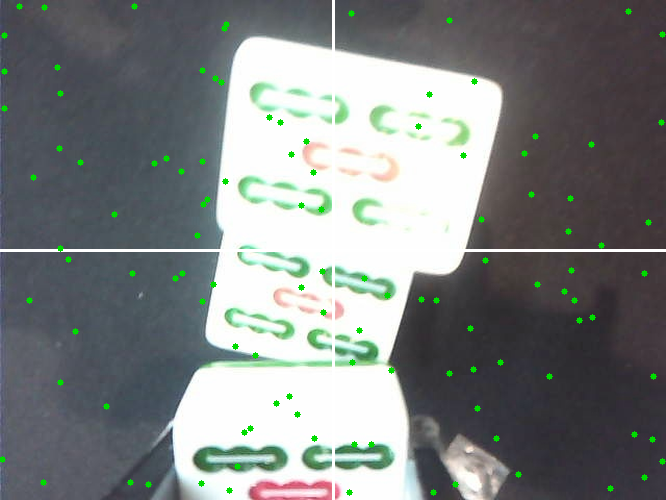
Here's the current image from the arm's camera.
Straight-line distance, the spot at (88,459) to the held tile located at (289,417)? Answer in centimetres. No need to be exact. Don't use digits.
nine centimetres
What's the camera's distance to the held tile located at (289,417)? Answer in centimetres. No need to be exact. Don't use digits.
nine centimetres
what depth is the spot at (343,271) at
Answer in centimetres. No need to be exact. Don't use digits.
eleven centimetres
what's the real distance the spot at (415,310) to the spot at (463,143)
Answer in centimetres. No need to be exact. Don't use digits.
six centimetres
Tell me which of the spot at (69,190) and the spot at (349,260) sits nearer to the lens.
the spot at (349,260)
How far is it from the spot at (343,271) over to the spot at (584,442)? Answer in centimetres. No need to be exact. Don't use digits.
nine centimetres
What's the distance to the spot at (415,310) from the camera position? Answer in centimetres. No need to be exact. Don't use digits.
thirteen centimetres
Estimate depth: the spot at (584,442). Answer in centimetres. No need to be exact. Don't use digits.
fourteen centimetres
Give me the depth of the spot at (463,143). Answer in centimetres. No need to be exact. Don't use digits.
eight centimetres
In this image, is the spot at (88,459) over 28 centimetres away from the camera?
no
